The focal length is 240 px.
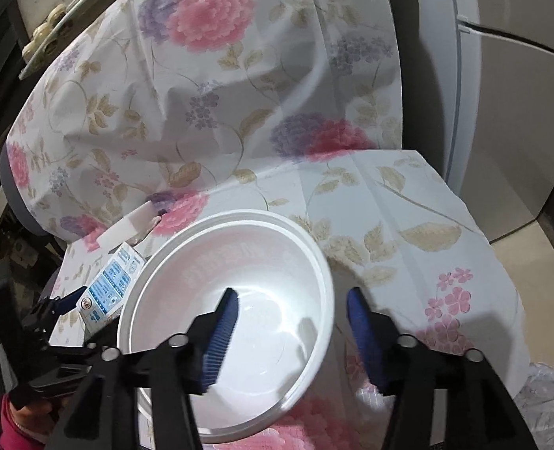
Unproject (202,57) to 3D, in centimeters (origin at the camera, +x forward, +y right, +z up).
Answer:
(23.1, -9.2, 20.1)

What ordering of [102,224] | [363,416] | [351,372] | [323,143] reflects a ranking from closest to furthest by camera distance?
[363,416]
[351,372]
[323,143]
[102,224]

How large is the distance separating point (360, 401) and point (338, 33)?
13.51 inches

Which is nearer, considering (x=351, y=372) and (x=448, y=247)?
(x=351, y=372)

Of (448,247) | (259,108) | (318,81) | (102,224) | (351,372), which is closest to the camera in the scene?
(351,372)

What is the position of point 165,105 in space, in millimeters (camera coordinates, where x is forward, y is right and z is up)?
(265, -147, 155)

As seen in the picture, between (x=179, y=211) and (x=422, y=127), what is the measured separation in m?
0.495

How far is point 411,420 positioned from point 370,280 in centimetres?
14.6

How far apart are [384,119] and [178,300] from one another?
310 millimetres

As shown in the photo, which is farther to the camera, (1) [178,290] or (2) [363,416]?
(1) [178,290]

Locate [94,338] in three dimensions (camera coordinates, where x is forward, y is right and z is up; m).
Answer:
(0.157, -0.170, -0.101)

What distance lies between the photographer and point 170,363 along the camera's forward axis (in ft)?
0.205

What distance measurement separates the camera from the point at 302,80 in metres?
0.251

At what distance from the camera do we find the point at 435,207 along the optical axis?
19.4 cm

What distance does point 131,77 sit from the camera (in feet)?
0.767

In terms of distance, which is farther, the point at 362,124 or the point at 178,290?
the point at 362,124

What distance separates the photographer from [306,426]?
123 millimetres

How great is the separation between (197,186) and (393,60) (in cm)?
33.3

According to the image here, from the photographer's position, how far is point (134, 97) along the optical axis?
0.250m

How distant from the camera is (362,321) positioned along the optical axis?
0.089 meters

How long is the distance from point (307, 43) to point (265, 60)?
53mm

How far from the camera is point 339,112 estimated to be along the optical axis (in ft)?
0.924

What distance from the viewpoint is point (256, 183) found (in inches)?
12.96
